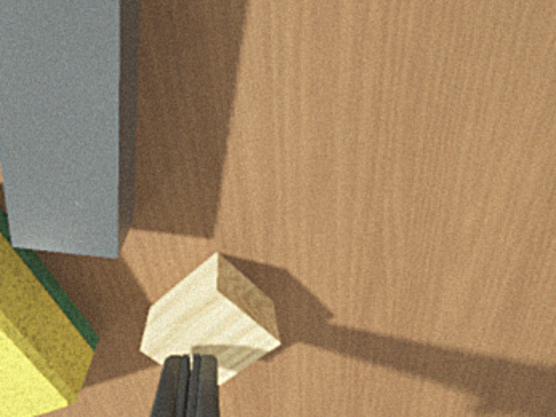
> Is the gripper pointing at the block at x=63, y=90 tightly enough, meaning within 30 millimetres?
no
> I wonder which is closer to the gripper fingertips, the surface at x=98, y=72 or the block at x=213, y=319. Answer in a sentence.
Closer one's the block at x=213, y=319.
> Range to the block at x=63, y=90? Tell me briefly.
Maybe 80 millimetres.
